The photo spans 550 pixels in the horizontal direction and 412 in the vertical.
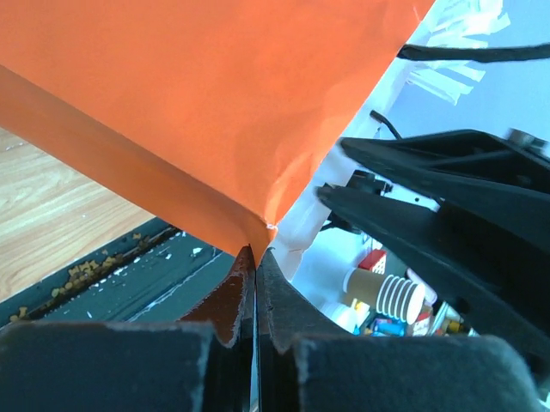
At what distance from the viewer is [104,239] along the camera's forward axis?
36.2cm

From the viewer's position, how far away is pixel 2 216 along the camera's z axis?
28.5cm

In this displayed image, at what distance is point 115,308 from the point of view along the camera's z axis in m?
0.392

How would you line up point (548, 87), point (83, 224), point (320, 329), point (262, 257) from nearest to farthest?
1. point (320, 329)
2. point (262, 257)
3. point (83, 224)
4. point (548, 87)

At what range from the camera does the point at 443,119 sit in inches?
29.08

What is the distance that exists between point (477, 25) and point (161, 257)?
0.444 metres

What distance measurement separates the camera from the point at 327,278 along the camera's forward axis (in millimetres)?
806

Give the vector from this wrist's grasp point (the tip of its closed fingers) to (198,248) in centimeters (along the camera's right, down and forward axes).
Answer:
(-9.1, 3.5, 32.0)

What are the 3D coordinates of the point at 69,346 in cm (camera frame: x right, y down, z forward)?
(-1.8, 1.2, 3.1)

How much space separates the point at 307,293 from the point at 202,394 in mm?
731

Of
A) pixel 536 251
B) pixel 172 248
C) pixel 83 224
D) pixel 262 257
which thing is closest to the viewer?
pixel 262 257

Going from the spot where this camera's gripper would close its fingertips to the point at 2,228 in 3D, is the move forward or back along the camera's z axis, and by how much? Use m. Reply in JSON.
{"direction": "forward", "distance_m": 0.138}

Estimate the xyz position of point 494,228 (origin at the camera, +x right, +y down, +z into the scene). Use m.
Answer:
(0.100, 0.010, 0.174)

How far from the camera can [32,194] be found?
0.300m

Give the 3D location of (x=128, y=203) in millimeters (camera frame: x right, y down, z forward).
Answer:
(-151, -2, 376)

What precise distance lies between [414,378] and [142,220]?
393 mm

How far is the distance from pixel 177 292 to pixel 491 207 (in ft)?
1.258

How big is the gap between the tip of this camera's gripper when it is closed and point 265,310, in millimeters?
65

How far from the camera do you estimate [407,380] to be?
0.031 meters

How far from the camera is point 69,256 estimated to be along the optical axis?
33.7 centimetres

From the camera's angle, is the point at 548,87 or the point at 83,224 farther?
the point at 548,87

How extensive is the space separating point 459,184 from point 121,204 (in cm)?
31.6

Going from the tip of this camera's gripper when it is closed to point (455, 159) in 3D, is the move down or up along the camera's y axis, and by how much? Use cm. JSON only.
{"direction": "up", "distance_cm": 4.1}

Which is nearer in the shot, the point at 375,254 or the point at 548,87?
the point at 548,87

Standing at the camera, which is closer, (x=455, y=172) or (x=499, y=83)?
(x=455, y=172)

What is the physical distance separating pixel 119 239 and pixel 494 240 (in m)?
0.340

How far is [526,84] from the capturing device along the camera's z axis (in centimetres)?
63.3
